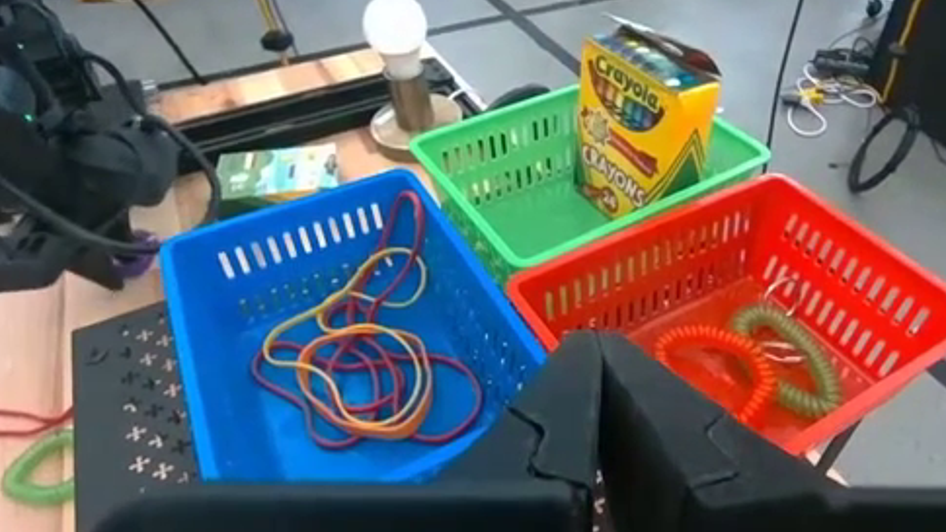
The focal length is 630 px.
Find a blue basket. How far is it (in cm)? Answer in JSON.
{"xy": [258, 266], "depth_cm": 28.5}
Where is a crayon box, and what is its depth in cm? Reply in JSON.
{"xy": [648, 76], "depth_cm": 28.7}
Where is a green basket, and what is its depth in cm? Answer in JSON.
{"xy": [500, 158], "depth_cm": 35.5}
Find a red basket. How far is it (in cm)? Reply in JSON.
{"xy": [755, 240], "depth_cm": 31.6}
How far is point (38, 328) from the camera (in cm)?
47.7
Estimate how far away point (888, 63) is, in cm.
222.1
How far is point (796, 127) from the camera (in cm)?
227.3
